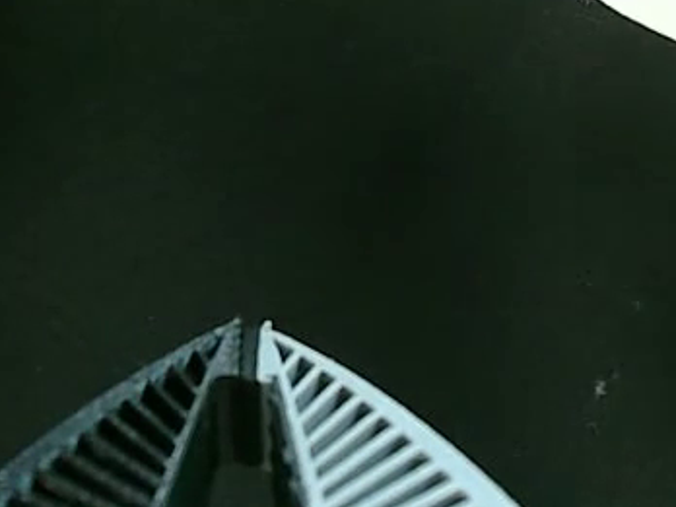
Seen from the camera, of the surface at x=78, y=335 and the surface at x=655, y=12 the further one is the surface at x=655, y=12.
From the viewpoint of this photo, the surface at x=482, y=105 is 417 millimetres away.
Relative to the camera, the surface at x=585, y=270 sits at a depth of 400 millimetres.
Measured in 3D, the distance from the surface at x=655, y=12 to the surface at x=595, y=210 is 123 millimetres.
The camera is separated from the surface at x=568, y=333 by 390 millimetres.
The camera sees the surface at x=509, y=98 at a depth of 421 millimetres.
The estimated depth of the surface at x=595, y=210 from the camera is 410 millimetres.
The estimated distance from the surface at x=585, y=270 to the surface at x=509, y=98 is 89 millimetres.
